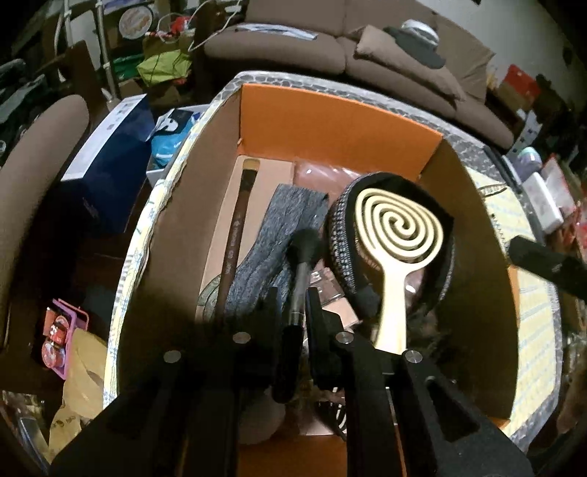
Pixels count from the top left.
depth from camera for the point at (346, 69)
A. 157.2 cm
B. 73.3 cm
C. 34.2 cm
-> B
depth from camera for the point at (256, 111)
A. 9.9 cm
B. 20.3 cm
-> B
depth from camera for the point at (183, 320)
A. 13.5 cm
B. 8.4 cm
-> A
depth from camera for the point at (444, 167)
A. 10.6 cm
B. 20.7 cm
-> B
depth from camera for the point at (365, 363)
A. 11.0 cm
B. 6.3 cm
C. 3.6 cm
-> B
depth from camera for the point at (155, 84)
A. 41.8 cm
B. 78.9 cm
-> B
